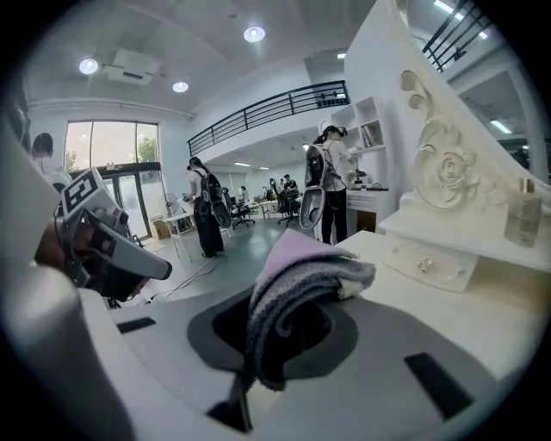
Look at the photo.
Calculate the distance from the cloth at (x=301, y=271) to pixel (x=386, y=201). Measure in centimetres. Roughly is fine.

about 162 cm

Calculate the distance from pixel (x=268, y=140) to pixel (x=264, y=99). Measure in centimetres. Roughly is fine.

about 129 cm

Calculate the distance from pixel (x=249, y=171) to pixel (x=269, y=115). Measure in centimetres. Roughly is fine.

about 250 cm

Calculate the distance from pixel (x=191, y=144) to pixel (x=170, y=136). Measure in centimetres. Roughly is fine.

about 89 cm

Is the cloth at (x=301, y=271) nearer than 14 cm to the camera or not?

yes

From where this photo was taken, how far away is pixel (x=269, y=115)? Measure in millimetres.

about 3174 mm

